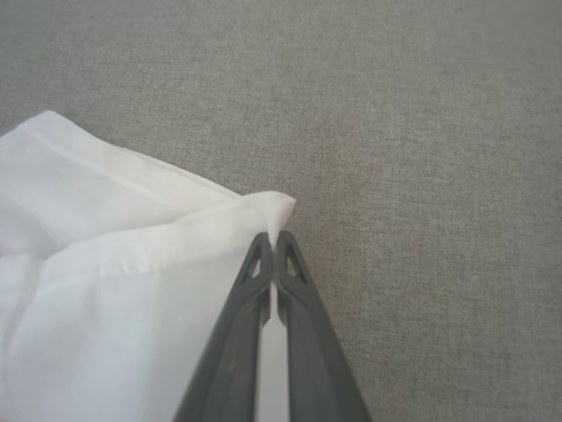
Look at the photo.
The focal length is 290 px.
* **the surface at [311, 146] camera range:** 14.6 centimetres
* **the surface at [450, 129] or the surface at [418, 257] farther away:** The surface at [450, 129]
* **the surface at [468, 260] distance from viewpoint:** 12.5 centimetres
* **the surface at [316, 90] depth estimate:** 15.8 centimetres
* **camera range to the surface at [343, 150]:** 14.5 centimetres
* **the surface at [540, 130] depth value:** 14.4 centimetres
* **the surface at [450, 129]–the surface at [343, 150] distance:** 5.6 centimetres
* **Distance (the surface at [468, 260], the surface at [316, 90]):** 11.3 centimetres
